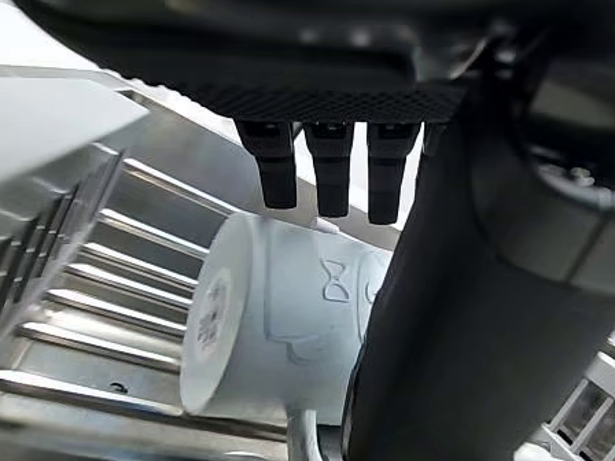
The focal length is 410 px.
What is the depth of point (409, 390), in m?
0.064
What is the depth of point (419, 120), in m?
0.072
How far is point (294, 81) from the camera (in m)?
0.060
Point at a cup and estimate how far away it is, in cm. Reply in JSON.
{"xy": [268, 336], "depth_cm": 9.8}
